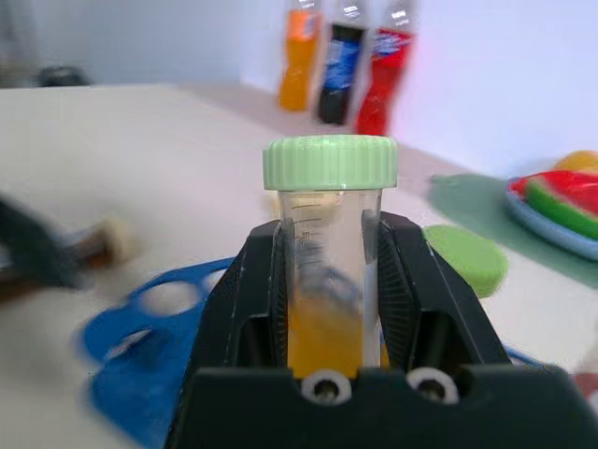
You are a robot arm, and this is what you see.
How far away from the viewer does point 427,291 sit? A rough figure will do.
I'd estimate 3 inches.
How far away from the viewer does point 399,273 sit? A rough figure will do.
I'd estimate 3 inches.
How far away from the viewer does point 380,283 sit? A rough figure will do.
I'd estimate 4 inches.
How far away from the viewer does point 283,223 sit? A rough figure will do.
I'd estimate 4 inches.
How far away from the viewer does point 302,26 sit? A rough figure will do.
I'd estimate 26 inches.
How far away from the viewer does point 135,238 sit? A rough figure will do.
I'd estimate 12 inches.
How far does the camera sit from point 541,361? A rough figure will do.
Depth: 10 inches.
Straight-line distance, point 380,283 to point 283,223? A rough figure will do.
Roughly 1 inch in a straight line.
